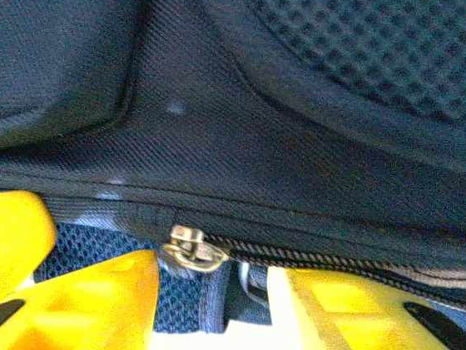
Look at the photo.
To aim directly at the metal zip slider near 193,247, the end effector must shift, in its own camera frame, up.
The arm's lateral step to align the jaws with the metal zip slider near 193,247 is 0.5 centimeters to the left.
